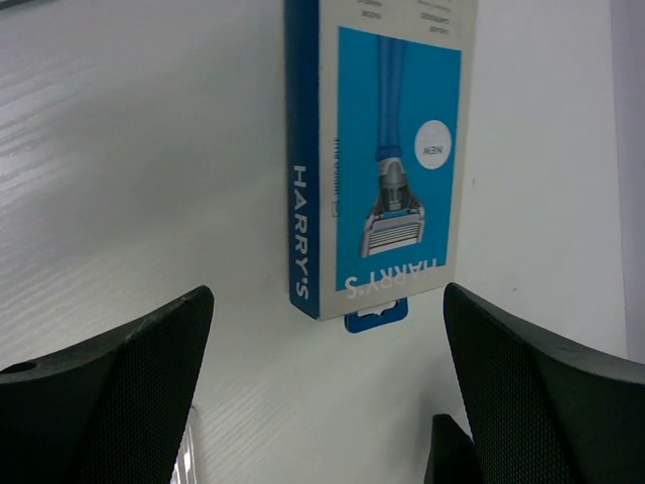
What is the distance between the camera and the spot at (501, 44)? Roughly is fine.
It's 30 centimetres away.
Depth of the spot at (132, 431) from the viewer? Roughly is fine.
I'd estimate 9 centimetres.
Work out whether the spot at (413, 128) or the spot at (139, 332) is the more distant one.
The spot at (413, 128).
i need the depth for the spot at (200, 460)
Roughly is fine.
Maybe 23 centimetres.
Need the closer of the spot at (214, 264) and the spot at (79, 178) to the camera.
Closer: the spot at (79, 178)
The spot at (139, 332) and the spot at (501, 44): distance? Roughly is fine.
The distance is about 32 centimetres.
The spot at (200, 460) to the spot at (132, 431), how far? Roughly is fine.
Estimated: 17 centimetres.
